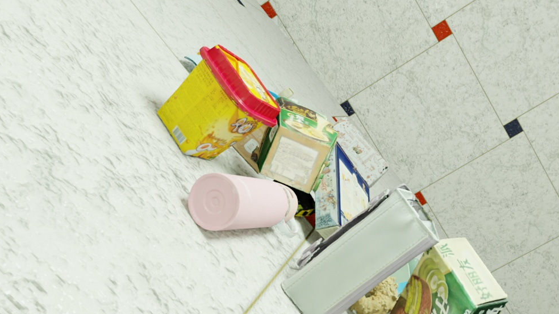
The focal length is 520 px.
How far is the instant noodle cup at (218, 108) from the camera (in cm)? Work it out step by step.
Edge pixels: (200, 48), (259, 127)
True size across the line of sight: about 13.3 cm
Size in pixels = sqrt((259 - 200)^2 + (127 - 48)^2) = 99 px
Distance = focal length * true size / size in pixels = 520 * 13.3 / 99 = 69.9 cm
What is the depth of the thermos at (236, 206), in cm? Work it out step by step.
Edge pixels: (187, 203), (298, 203)
True size across the line of sight: about 14.2 cm
Size in pixels = 298 - 187 = 111 px
Distance = focal length * true size / size in pixels = 520 * 14.2 / 111 = 66.5 cm
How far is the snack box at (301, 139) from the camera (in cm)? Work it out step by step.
Edge pixels: (310, 109), (281, 183)
True size across the line of sight: about 11.9 cm
Size in pixels = sqrt((310 - 281)^2 + (183 - 109)^2) = 79 px
Distance = focal length * true size / size in pixels = 520 * 11.9 / 79 = 78.3 cm
